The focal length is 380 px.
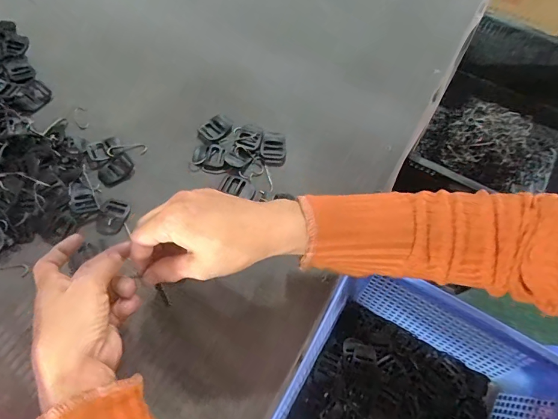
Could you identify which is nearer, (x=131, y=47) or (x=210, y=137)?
(x=210, y=137)

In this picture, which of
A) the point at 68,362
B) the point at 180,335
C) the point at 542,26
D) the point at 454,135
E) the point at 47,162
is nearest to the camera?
the point at 68,362

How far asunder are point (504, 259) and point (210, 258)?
22.5 centimetres

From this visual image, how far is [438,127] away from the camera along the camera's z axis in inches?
26.99

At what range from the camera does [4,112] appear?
428mm

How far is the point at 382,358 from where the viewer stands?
1.478 ft

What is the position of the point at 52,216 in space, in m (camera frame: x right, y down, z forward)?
(-0.237, 0.007, 0.383)

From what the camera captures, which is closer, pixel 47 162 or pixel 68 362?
pixel 68 362

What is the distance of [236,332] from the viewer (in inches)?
13.89

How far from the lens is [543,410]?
37.2 cm

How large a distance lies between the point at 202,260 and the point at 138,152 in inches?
8.55

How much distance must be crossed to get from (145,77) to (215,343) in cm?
33.9

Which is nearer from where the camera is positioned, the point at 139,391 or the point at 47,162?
the point at 139,391

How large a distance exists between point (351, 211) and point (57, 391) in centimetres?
22.5

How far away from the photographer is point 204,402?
32.3 cm

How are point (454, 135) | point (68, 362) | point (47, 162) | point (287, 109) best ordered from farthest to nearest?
point (454, 135), point (287, 109), point (47, 162), point (68, 362)

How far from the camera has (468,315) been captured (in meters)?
0.390

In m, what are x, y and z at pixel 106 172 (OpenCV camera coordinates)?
(-0.194, -0.041, 0.414)

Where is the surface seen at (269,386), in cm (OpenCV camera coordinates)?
(-0.9, 15.7, 33.7)

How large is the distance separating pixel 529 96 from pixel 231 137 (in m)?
0.618

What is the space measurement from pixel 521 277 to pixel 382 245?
11.5cm

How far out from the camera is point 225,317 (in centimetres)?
35.6

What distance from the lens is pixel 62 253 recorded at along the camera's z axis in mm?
319
